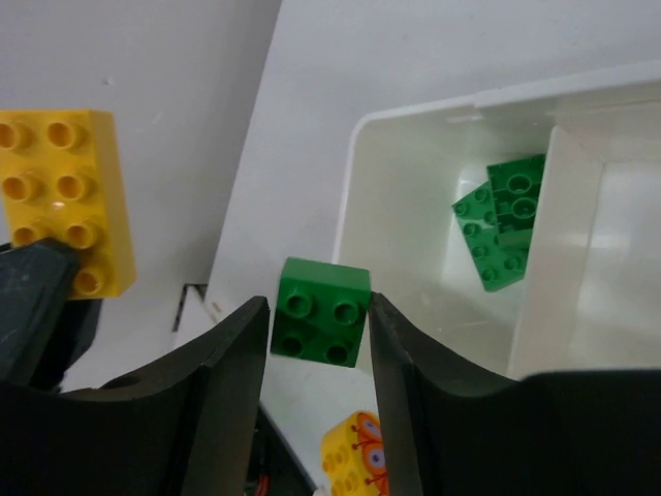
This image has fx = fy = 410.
1. What is the current distance between the fingertips and the small green brick located at (x=321, y=310)? (Unit: cm)
0.8 cm
